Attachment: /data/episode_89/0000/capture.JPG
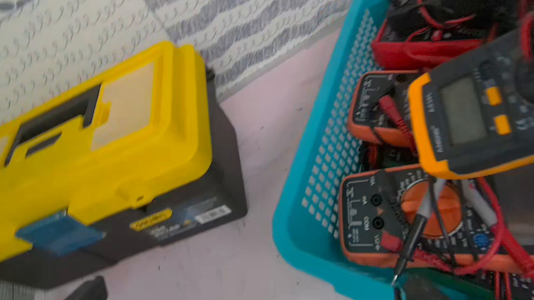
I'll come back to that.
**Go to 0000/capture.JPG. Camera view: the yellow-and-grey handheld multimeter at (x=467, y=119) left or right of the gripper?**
right

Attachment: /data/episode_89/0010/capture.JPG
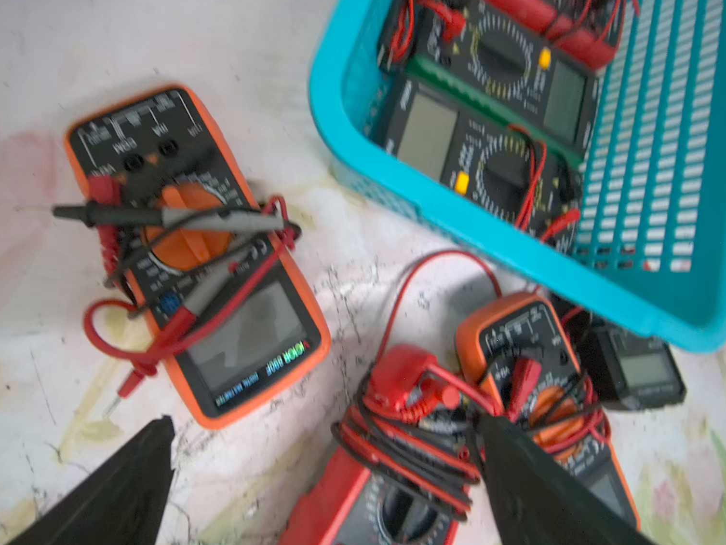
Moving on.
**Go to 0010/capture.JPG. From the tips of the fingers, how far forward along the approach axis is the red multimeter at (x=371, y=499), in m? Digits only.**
0.034

